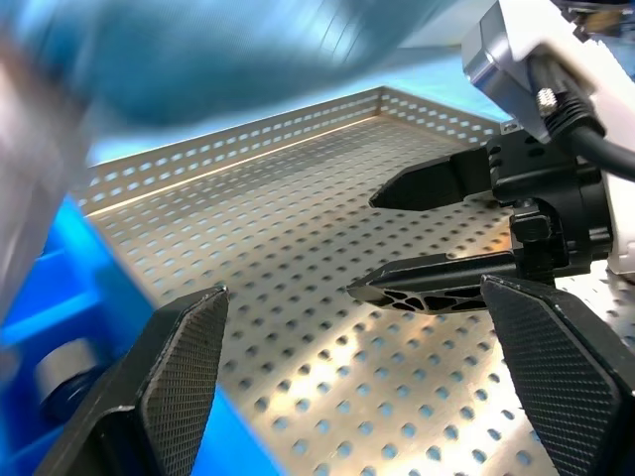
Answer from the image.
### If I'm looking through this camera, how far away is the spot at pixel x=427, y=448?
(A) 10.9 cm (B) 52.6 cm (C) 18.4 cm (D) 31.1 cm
C

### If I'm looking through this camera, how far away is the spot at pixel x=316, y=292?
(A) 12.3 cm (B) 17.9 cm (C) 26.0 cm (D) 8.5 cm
C

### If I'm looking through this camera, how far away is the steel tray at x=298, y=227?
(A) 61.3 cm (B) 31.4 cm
B

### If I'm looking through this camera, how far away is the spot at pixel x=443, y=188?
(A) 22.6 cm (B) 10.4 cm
A

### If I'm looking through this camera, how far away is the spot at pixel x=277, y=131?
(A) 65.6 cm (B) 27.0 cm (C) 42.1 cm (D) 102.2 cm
C

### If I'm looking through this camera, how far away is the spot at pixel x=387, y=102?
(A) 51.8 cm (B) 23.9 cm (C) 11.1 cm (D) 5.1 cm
A

